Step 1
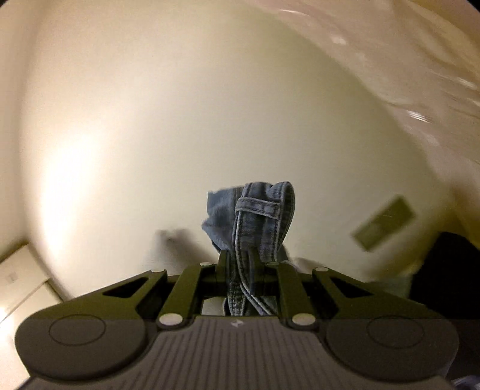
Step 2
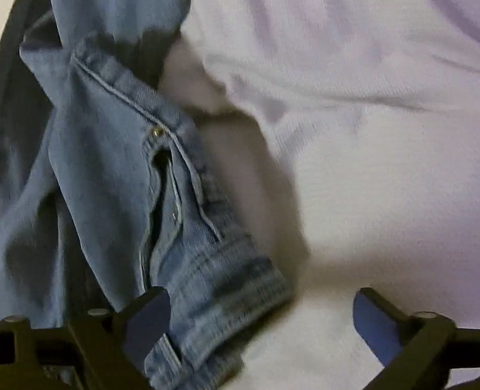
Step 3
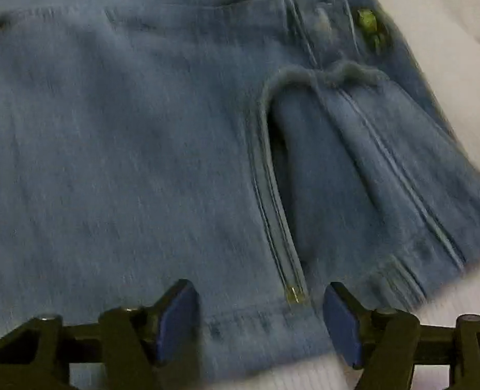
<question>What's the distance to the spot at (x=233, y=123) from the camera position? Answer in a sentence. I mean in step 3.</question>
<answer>The spot at (x=233, y=123) lies at roughly 19.3 cm from the camera.</answer>
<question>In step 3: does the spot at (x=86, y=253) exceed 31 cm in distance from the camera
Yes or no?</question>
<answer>No</answer>
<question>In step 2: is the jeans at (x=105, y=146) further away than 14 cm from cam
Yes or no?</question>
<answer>Yes</answer>
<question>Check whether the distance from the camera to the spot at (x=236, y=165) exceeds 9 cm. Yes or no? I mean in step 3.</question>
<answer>Yes</answer>
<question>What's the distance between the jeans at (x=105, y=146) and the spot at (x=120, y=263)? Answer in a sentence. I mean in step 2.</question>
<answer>The real-world distance between the jeans at (x=105, y=146) and the spot at (x=120, y=263) is approximately 6.0 cm.</answer>
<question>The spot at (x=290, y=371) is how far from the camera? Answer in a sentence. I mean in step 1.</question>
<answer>The spot at (x=290, y=371) has a depth from the camera of 3.9 cm.</answer>
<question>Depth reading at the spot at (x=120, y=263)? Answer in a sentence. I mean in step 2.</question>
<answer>Measured from the camera, the spot at (x=120, y=263) is 18.4 cm away.</answer>
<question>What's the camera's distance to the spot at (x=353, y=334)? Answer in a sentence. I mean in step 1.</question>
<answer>Measured from the camera, the spot at (x=353, y=334) is 4.7 cm away.</answer>
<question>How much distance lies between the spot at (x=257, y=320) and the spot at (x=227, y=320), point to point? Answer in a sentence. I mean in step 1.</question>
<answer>The distance of the spot at (x=257, y=320) from the spot at (x=227, y=320) is about 0.9 cm.</answer>
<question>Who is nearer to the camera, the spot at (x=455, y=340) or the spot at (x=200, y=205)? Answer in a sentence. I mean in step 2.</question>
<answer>Of the spot at (x=200, y=205) and the spot at (x=455, y=340), the one nearer the lens is the spot at (x=455, y=340).</answer>
